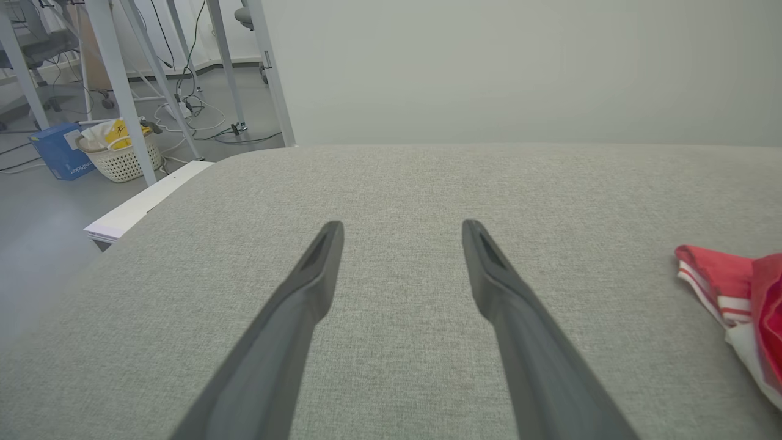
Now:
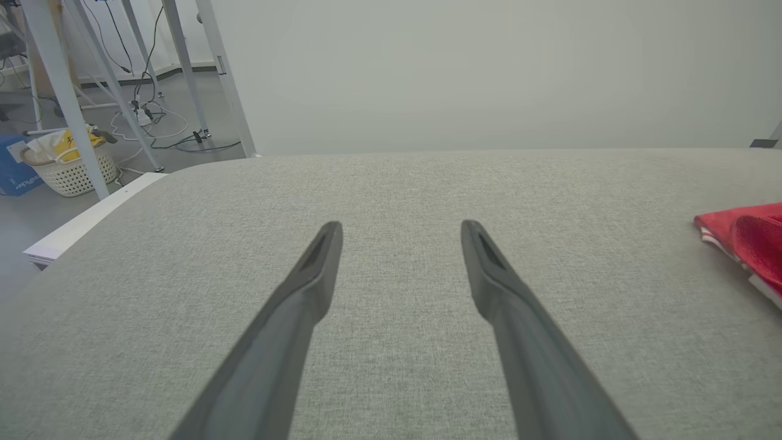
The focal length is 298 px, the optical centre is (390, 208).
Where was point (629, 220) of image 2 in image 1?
[668, 211]
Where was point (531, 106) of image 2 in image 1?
[567, 101]
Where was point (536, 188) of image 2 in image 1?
[574, 179]
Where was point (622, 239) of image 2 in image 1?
[660, 228]
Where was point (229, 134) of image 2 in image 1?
[264, 127]
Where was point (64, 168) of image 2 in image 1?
[115, 155]
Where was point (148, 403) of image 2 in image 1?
[226, 348]
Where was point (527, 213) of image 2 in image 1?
[565, 201]
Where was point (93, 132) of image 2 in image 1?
[141, 122]
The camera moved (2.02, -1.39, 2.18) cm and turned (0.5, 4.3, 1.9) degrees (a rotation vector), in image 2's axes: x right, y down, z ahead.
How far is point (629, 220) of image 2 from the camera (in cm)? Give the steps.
Match in image 1: (668, 211)
Lens distortion: too large to triangulate
Depth by eye ~ 26.6 cm
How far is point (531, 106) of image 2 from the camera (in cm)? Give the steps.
Match in image 1: (567, 101)
Lens distortion: small
Without the rotation = (567, 101) rotated by (-0.5, -4.3, -1.9) degrees = (534, 103)
Parallax in x = 534 - 531 = 3 px, too small to triangulate
Depth by eye ~ 59.2 cm
